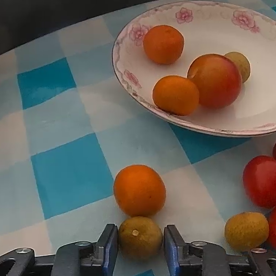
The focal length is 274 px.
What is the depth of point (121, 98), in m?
0.233
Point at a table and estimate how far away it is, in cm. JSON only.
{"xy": [55, 163], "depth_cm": 20.4}
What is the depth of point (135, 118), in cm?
22.1
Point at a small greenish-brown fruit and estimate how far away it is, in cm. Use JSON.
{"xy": [140, 237], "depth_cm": 14.5}
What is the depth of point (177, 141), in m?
0.208
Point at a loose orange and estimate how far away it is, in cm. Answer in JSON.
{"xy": [139, 191], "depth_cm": 16.0}
